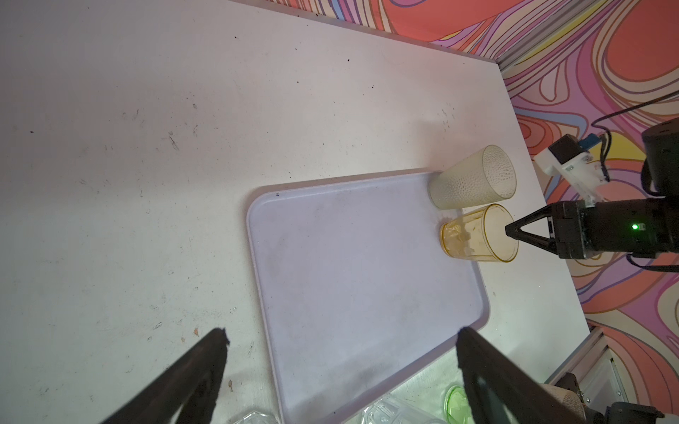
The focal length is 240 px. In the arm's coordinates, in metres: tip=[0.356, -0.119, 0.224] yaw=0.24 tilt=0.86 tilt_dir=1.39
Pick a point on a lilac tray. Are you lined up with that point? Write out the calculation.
Lilac tray: pixel (349, 274)
Going straight down, the gripper lands at: (260, 307)
Offset right in the image ≈ 0.117 m
Offset up in the image ≈ 0.035 m
Image right, in the arm's axes = (cos(yaw), sin(yaw)) = (cos(0.24), sin(0.24)) = (0.971, 0.238)
Image up, in the arm's axes = (-sin(yaw), cos(yaw)) = (-0.238, 0.971)
Move = offset right × image right + offset up × image up = 0.117 × (0.971, 0.238) + 0.035 × (-0.238, 0.971) = (0.105, 0.062) m
Goal = tip + move = (0.356, -0.119) + (0.105, 0.062) = (0.461, -0.057) m
Length of the move = √(0.105² + 0.062²) = 0.122 m
Lined up (within 0.02 m)? 0.122 ≥ 0.02, so no
